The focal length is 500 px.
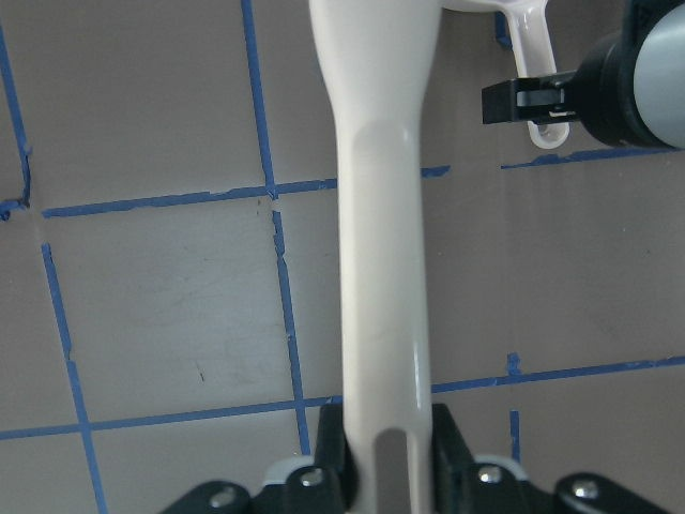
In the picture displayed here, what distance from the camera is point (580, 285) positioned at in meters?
0.536

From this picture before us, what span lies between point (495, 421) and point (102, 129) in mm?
521

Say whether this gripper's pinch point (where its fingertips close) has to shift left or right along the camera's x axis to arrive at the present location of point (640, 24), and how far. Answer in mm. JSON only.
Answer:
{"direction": "right", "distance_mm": 138}

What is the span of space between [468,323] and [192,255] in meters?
0.304

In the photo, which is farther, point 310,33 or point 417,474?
point 310,33

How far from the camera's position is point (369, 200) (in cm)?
13.7

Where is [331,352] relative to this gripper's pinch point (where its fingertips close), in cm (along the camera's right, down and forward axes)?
(-2.8, 4.5, 38.2)

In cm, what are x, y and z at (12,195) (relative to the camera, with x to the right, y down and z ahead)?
(-33.7, -6.4, 50.1)

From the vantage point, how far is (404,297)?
136 millimetres

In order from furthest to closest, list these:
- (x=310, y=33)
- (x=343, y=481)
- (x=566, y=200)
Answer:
(x=566, y=200), (x=310, y=33), (x=343, y=481)

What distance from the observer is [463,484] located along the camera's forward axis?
0.368 ft

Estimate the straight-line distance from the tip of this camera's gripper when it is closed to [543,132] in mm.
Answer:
351

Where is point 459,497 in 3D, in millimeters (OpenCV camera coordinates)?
(27, 57, 118)

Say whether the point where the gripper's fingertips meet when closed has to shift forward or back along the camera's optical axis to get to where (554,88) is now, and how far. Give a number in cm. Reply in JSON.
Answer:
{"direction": "forward", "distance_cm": 16.4}

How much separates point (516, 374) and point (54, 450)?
0.523m

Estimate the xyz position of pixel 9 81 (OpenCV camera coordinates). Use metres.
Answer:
(-0.328, -0.173, 0.481)

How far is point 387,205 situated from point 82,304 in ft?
1.598

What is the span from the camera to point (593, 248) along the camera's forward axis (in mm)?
529

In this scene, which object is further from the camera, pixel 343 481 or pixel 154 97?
pixel 154 97

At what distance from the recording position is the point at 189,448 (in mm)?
558

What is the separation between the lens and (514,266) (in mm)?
530

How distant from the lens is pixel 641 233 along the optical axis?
52.7 centimetres

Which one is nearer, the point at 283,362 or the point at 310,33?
the point at 310,33

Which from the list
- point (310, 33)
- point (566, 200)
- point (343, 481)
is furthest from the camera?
point (566, 200)

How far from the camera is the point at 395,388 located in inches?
5.24

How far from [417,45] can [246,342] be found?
17.43 inches

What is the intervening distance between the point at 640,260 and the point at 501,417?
228 millimetres
